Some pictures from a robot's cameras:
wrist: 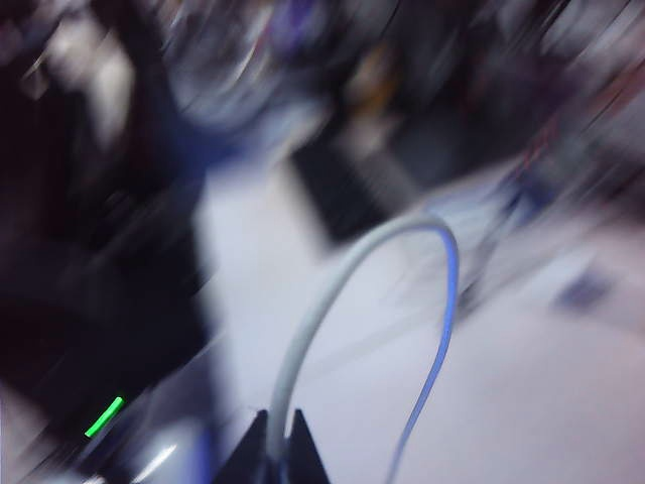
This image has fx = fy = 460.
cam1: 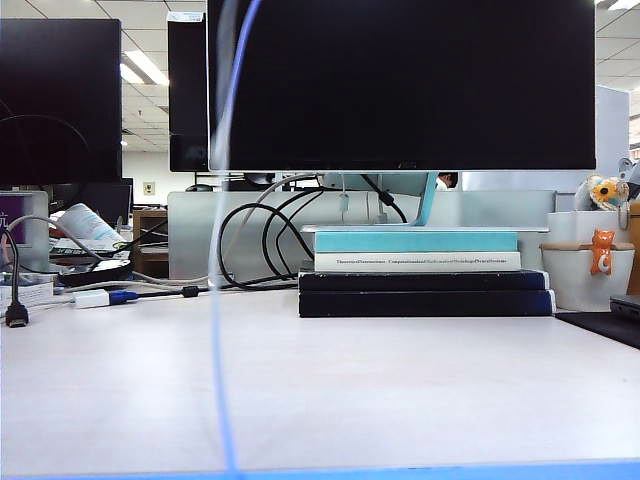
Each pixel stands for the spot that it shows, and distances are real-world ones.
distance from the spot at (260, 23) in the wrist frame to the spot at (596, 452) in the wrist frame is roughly 50.7 in
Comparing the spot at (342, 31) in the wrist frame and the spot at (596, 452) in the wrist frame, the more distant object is the spot at (342, 31) in the wrist frame.
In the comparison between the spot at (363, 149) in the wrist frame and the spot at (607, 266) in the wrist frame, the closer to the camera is the spot at (607, 266) in the wrist frame.
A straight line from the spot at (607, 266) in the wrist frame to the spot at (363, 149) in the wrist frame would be 22.0 in long.
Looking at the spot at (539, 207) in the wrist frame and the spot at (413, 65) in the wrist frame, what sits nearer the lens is the spot at (539, 207) in the wrist frame.
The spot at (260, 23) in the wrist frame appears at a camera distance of 52.0 in.
